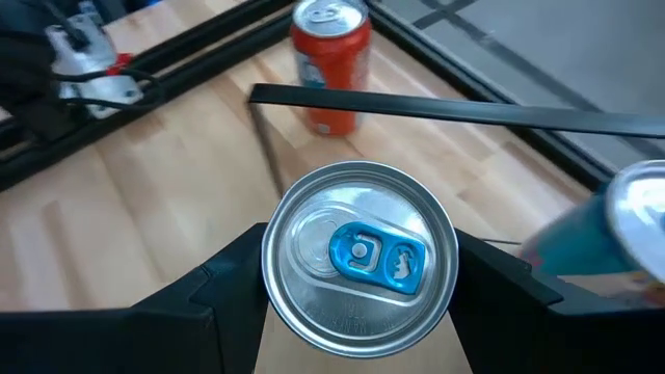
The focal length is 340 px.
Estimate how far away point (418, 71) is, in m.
0.40
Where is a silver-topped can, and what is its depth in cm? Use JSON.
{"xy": [358, 245], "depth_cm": 8.8}
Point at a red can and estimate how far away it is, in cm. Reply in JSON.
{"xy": [330, 29], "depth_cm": 25.6}
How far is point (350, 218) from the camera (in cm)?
9.3
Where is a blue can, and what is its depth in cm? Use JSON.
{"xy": [599, 248], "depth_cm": 11.8}
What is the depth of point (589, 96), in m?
1.44
